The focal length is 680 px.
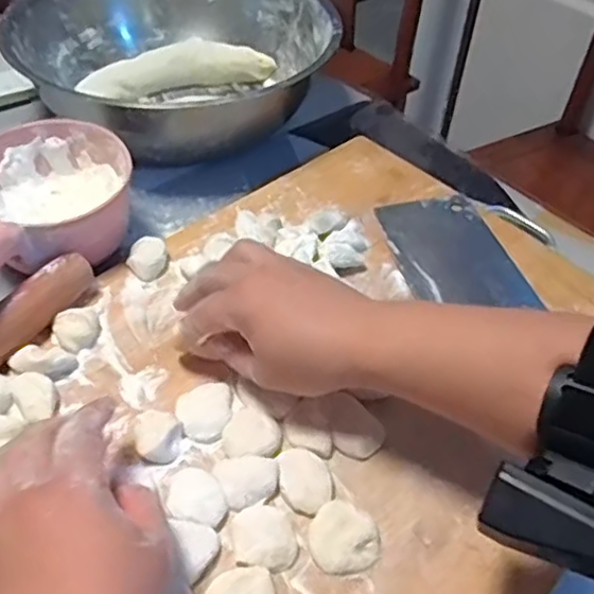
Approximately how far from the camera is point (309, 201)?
57.6 centimetres

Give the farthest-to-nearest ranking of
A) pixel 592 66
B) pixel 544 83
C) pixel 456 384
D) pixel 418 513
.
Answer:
1. pixel 544 83
2. pixel 592 66
3. pixel 418 513
4. pixel 456 384

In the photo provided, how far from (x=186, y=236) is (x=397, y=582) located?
0.988 ft

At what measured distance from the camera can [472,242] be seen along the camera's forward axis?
54.7 centimetres

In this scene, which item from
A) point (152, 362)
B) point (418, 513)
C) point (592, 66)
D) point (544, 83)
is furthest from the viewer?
point (544, 83)

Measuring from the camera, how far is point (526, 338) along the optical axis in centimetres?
33.3

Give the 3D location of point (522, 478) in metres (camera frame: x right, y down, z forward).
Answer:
(0.103, 0.083, 0.315)

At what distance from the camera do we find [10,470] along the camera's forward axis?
324 millimetres

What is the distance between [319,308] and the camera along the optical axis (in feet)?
1.22

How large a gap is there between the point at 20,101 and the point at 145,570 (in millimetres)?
537

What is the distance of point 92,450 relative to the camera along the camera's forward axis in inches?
12.55

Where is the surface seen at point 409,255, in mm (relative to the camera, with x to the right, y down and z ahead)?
(89, -33, 534)

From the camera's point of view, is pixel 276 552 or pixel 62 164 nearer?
pixel 276 552

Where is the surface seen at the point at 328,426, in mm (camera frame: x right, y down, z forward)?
(19, 78, 417)

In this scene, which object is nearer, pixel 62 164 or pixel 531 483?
pixel 531 483

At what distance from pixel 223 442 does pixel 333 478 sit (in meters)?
0.07

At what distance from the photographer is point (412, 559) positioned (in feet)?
1.23

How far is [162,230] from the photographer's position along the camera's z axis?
566 mm

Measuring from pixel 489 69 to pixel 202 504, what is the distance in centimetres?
146.3

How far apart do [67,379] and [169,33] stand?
1.561 ft

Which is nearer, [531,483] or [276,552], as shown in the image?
[531,483]

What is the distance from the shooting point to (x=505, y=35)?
4.823 feet

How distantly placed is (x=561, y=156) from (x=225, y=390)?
3.296 ft
